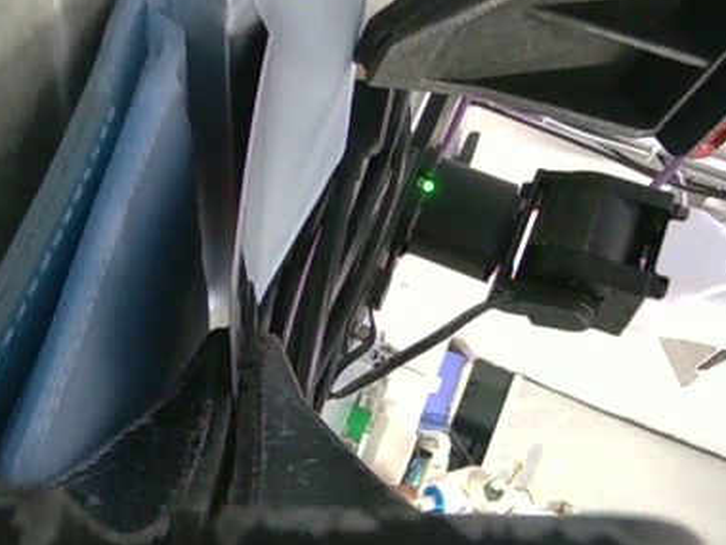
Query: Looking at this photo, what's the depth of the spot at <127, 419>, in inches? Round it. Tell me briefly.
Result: The spot at <127, 419> appears at a camera distance of 4 in.
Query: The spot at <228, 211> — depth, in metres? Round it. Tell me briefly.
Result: Seen from the camera, the spot at <228, 211> lies at a depth of 0.13 m.
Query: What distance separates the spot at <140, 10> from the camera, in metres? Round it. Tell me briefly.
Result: From the lens, the spot at <140, 10> is about 0.10 m away.
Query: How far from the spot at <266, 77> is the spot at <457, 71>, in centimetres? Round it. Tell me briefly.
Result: The 3D distance between the spot at <457, 71> and the spot at <266, 77> comes to 7 cm.
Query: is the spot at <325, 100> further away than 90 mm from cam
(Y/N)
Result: Y
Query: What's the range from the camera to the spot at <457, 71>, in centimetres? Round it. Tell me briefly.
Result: Looking through the camera, the spot at <457, 71> is about 19 cm away.
